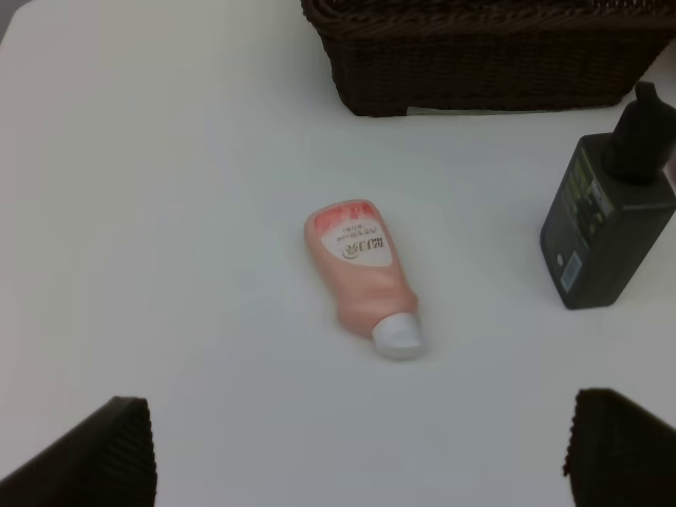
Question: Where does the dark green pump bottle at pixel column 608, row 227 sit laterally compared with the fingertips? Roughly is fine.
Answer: Right by 14 cm

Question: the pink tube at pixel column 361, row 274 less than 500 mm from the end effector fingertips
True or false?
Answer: True

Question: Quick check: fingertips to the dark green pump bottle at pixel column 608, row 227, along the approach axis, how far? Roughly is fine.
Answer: About 23 cm

